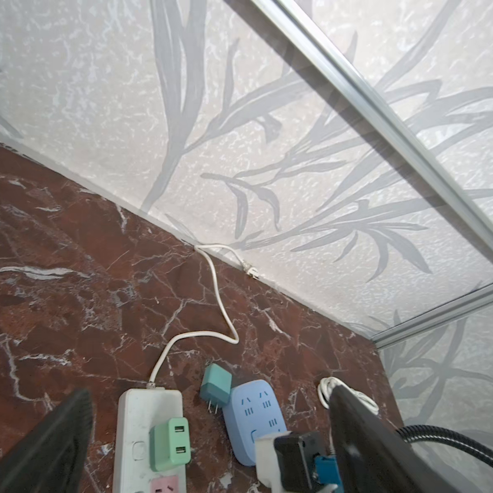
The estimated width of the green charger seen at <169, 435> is 4.5 cm.
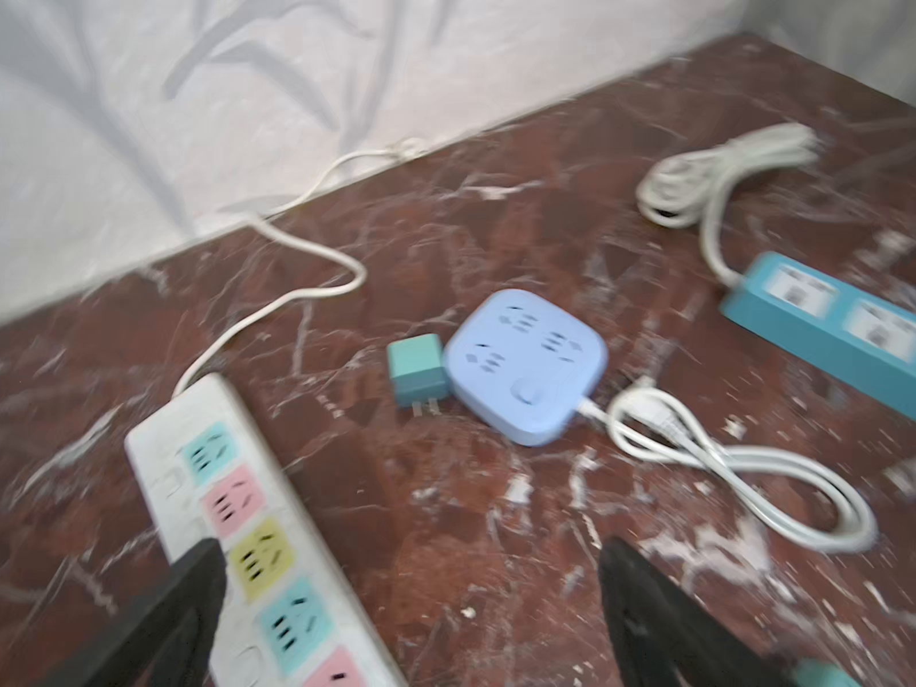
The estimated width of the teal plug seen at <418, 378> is 4.2 cm.
